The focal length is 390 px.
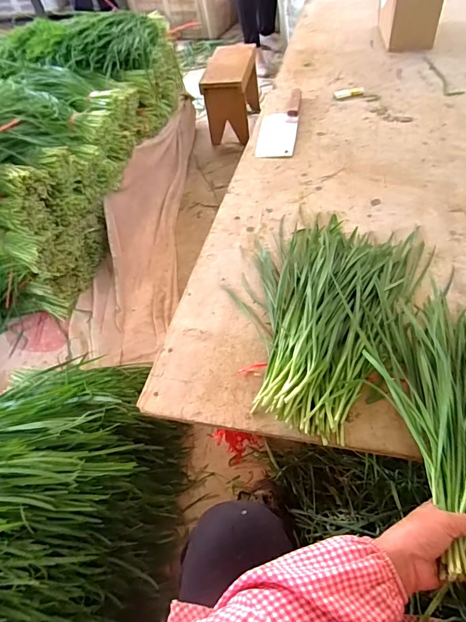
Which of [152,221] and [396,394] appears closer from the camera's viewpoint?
[396,394]

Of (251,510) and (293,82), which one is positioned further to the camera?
(293,82)

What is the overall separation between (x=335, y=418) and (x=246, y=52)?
165.3 cm

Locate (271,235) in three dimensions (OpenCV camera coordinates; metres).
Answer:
(0.076, -0.140, 0.776)

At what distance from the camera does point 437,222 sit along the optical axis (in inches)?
29.30

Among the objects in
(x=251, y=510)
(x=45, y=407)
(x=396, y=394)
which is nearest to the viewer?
(x=251, y=510)

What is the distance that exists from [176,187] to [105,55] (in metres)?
0.43

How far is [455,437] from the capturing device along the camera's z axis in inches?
16.65

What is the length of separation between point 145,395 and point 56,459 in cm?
17.9

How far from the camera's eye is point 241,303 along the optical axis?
2.194 feet

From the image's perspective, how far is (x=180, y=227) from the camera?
57.99 inches

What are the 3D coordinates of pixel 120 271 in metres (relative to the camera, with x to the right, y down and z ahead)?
(-0.357, -0.117, 1.314)

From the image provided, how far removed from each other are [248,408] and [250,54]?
5.313ft

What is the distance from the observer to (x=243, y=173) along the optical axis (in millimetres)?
925

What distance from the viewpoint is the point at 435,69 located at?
3.709 feet

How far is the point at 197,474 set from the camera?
858 millimetres

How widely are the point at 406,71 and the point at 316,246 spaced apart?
763 mm

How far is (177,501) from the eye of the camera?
2.704 feet

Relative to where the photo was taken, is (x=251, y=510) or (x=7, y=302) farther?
(x=7, y=302)

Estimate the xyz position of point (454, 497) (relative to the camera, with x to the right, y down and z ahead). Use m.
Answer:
(0.232, 0.195, 0.373)

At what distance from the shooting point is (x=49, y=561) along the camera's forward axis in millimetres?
523

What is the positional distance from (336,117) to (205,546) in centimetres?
100.2

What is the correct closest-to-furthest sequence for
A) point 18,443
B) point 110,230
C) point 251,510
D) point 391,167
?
point 251,510 < point 18,443 < point 391,167 < point 110,230
